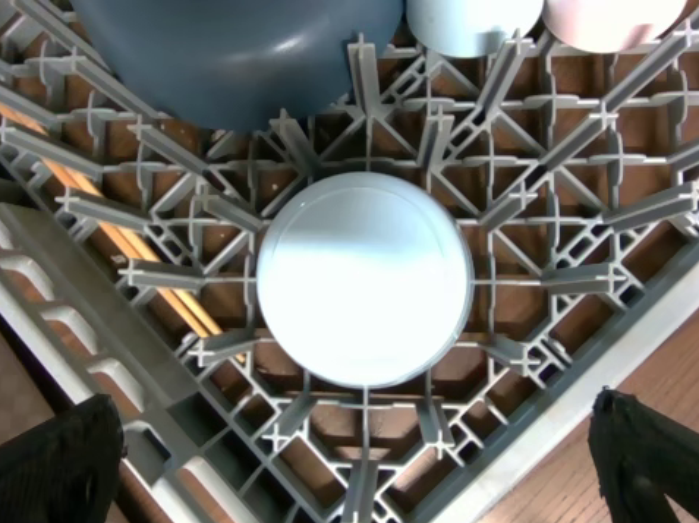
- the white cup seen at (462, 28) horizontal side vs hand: Right
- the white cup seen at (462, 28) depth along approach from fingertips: 21 cm
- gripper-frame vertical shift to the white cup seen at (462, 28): Up by 8 cm
